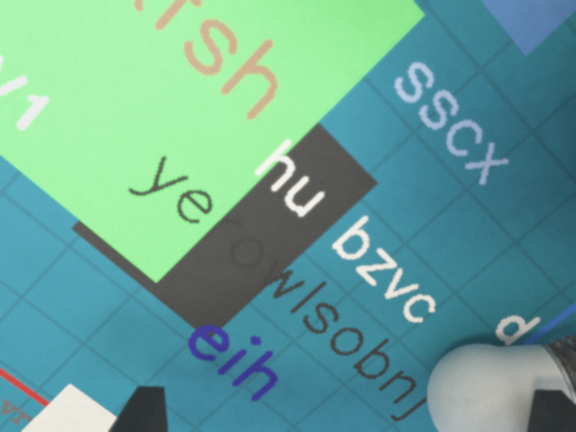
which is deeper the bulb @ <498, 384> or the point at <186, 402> point at <186, 402>
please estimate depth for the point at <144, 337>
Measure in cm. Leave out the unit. 11
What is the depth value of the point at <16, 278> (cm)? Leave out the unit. 11
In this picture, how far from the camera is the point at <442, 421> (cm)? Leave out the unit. 10
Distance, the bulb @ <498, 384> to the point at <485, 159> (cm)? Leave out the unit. 4
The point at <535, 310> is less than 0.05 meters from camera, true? no
